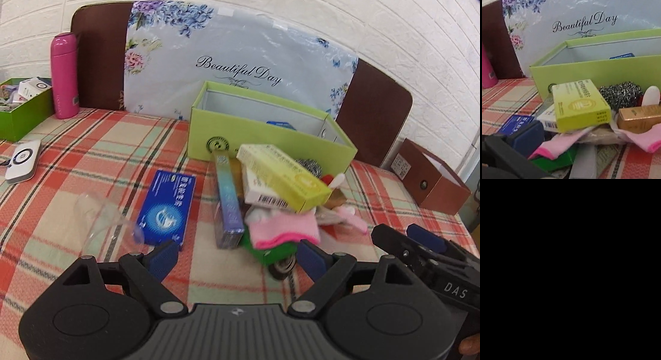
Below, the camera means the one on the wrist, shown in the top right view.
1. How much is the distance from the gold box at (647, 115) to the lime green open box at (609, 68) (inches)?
4.0 in.
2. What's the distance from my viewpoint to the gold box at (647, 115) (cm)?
26.1 cm.
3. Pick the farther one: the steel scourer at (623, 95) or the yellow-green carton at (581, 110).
The steel scourer.
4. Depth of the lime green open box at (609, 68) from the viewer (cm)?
32.6 cm.
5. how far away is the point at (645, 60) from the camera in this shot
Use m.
0.293 m.
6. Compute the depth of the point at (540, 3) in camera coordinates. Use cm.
49.9 cm.
